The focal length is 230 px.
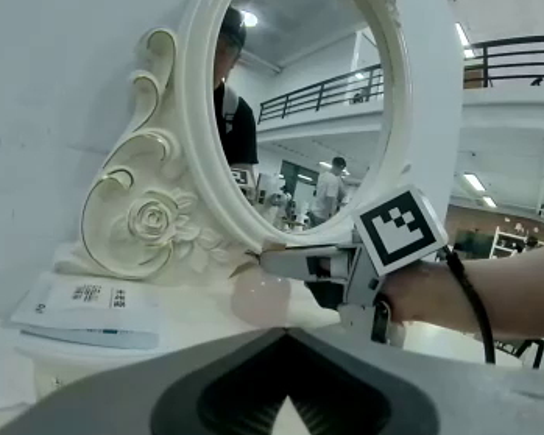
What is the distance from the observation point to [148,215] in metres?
0.259

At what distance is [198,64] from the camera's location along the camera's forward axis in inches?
10.01

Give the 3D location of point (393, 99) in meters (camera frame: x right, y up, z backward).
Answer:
(0.305, 0.299, -0.511)

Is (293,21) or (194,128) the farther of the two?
(293,21)

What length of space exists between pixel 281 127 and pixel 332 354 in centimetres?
37.6

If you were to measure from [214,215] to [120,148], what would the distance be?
14.4 cm

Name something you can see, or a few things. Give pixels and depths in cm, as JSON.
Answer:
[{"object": "bottle", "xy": [261, 295], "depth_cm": 27.7}]

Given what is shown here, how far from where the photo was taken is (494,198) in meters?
3.808

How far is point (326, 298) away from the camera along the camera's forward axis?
0.922ft

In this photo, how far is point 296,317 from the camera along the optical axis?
315mm

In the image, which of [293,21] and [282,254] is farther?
[293,21]

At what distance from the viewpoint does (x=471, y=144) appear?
2.769 m

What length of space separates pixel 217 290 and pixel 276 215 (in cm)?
16.0

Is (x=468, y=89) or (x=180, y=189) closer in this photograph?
(x=180, y=189)

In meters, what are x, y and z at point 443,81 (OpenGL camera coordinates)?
(0.641, 0.508, -0.683)

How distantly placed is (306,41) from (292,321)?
0.481m

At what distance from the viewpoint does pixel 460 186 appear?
3.800 metres

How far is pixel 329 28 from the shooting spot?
0.395 meters
